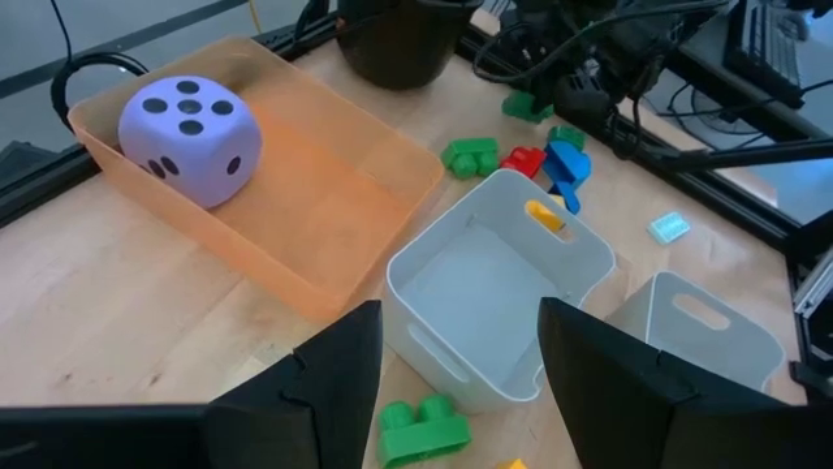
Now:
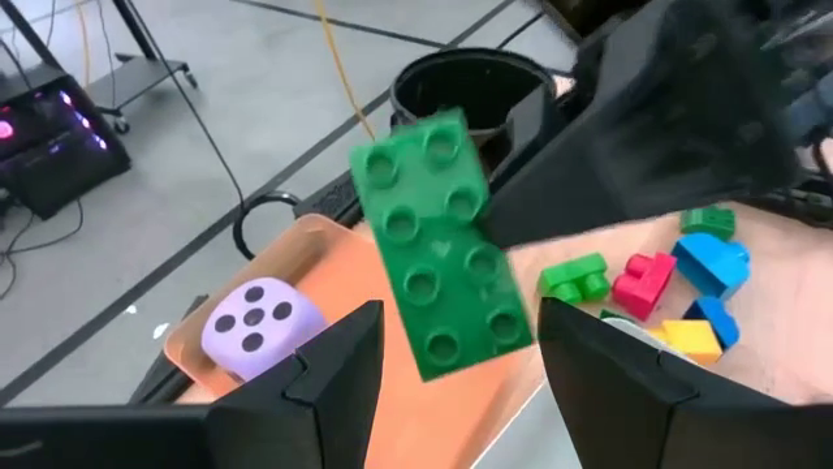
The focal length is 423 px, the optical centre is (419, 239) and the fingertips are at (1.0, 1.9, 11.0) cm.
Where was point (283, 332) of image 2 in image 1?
[223, 127]
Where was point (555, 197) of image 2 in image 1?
out of view
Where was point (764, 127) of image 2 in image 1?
out of view
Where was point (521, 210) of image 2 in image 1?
out of view
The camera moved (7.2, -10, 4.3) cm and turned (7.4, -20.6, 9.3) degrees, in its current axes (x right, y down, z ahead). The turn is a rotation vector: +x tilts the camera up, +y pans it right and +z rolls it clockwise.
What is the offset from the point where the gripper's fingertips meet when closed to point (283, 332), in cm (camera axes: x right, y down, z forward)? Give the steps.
Match in image 1: (223, 127)
Lens distortion: small
Without the rotation = (223, 127) rotated by (-7.4, 20.6, -9.3) degrees = (380, 209)
Shift in y = 209 - 332 = -123 px
Pixels from centre = 209 - 239 = -30 px
Depth = (focal length × move down - pixels from centre × move ahead) / shift = (423 × (-10) - (-30) × 4.3) / (-123) = (-4230 - (-129)) / (-123) = -4101 / (-123) = 33.3 cm
Right of the camera = (x - centre x) × depth / focal length = (283 - 419) × 33.3 / 423 = -10.7 cm
Down from the camera = (y - centre y) × depth / focal length = (332 - 239) × 33.3 / 423 = 7.3 cm
Offset = (right, down, depth) - fingertips = (-10.7, 7.3, 33.3) - (1.0, 1.9, 11.0) = (-11.7, 5.4, 22.3) cm
Between the fingers? no
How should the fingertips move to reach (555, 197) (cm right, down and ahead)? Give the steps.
Match in image 1: out of view, so can't triangulate
Depth by eye ≈ 10.9 cm
Right of the camera = (x - centre x) × depth / focal length = (555 - 419) × 10.9 / 423 = 3.5 cm
Down from the camera = (y - centre y) × depth / focal length = (197 - 239) × 10.9 / 423 = -1.1 cm
Offset = (right, down, depth) - fingertips = (3.5, -1.1, 10.9) - (1.0, 1.9, 11.0) = (2.5, -3.0, -0.1) cm
Between the fingers? no
